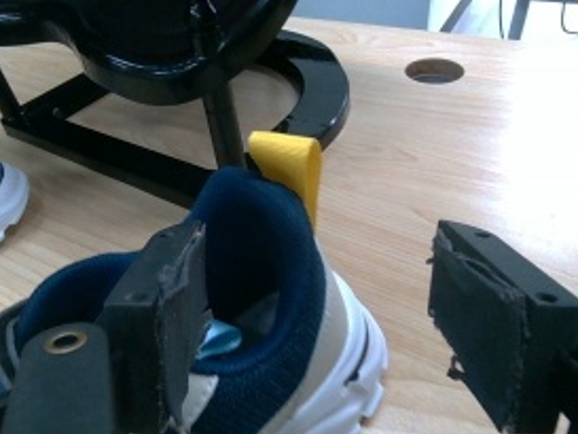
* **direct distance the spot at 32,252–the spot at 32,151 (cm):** 12.5
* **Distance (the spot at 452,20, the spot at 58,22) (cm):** 196.7
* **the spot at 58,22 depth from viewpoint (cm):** 26.1
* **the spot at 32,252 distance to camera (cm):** 28.2
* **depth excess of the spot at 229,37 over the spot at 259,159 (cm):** 7.6
